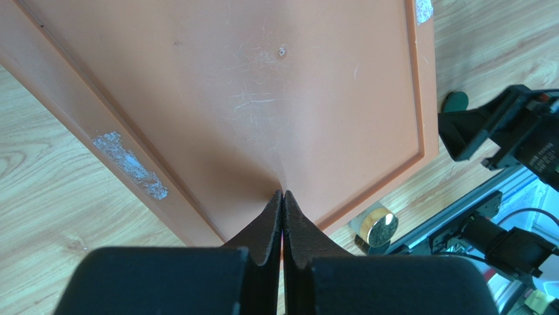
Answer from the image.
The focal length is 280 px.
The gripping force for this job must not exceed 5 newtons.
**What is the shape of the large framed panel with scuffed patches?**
Rectangular

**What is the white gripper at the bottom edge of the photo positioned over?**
The gripper is black, not white.

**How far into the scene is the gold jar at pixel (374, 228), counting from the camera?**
37.7 cm.

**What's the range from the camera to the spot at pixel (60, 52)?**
8.4 cm.

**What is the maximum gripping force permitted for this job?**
The maximum permitted gripping force is 5 newtons.

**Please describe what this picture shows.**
A black gripper is positioned over a large brownish, framed panel with scuffed patches on a light wood-grain surface, with a small gold-coloured container and black mechanical parts to the right.

